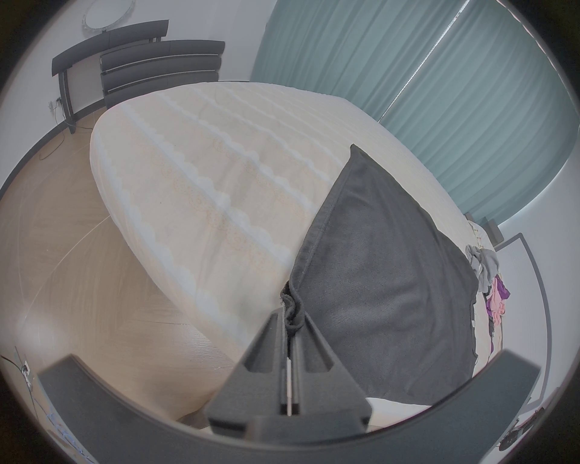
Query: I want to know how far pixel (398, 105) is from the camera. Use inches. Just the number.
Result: 38
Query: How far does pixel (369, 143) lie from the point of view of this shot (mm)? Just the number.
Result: 441
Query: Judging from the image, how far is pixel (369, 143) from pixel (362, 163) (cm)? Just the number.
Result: 23
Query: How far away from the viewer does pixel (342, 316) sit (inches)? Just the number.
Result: 5
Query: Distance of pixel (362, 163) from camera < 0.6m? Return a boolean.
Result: True
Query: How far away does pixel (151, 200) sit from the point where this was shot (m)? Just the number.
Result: 0.12
